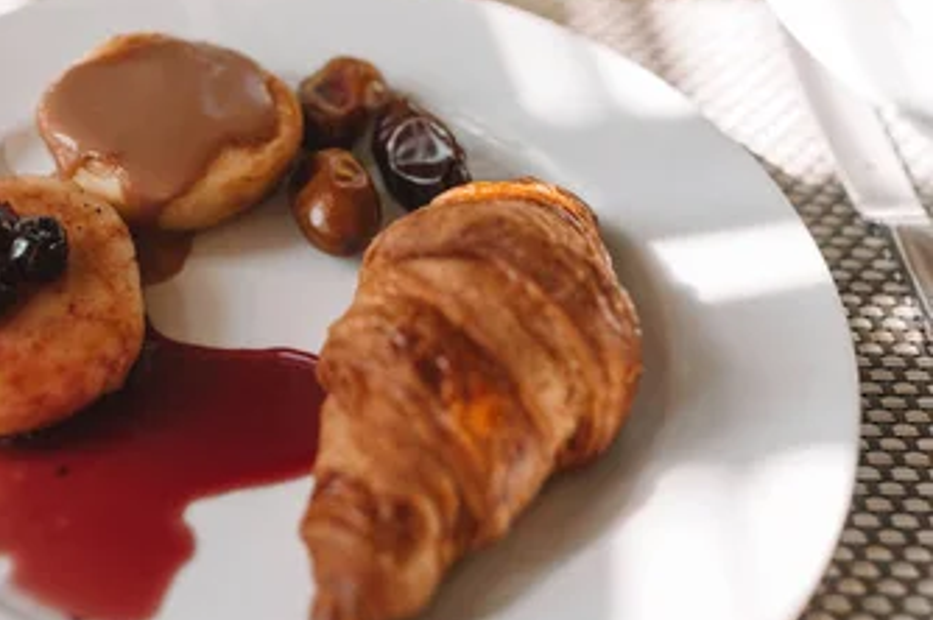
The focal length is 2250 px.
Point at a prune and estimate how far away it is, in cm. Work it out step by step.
Pixel: (417, 155)
Edge pixels: (392, 101), (437, 194)
Apparent size = sqrt((437 - 392)^2 + (194 - 101)^2) = 103 px
Physical size: about 2.8 cm
Depth = focal length * physical size / apparent size = 2250 * 2.8 / 103 = 61.2 cm
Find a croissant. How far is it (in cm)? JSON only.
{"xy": [459, 392], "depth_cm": 52.9}
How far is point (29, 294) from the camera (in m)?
0.57
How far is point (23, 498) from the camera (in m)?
0.54
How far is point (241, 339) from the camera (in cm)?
58.7
